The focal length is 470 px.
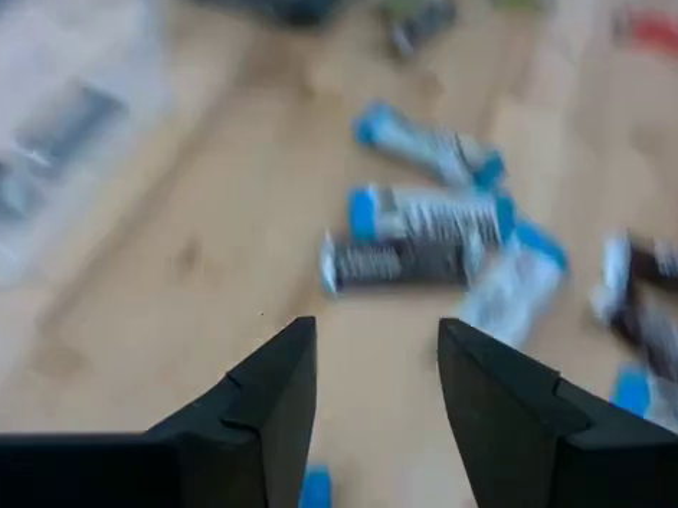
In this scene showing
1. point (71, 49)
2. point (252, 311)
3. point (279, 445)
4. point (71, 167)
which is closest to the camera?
point (279, 445)

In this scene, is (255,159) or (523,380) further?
(255,159)

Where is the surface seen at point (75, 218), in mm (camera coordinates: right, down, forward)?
(-150, -20, 263)

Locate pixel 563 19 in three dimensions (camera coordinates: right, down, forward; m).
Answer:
(0.182, -0.190, 0.376)

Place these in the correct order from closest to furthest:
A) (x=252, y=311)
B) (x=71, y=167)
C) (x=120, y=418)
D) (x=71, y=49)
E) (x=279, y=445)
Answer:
1. (x=279, y=445)
2. (x=120, y=418)
3. (x=252, y=311)
4. (x=71, y=167)
5. (x=71, y=49)

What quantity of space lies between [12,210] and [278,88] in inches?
7.10

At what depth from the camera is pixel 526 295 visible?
236 millimetres

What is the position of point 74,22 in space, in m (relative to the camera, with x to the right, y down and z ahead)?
(-0.205, -0.180, 0.358)

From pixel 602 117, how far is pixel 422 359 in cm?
22.1

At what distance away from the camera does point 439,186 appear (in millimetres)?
282

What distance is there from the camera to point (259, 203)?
27.3 centimetres

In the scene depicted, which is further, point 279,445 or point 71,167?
point 71,167

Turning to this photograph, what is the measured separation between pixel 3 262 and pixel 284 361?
239 millimetres

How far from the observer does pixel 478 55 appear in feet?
1.145

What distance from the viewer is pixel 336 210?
0.271 m

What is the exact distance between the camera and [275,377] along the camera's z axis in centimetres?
7.4

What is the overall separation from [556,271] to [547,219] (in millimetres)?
40

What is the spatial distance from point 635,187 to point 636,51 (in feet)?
0.467

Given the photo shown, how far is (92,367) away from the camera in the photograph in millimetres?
220

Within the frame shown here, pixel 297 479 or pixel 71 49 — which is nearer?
pixel 297 479

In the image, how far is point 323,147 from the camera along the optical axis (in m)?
0.296

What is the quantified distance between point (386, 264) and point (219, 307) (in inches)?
3.48

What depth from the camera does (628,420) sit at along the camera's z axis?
0.202 ft
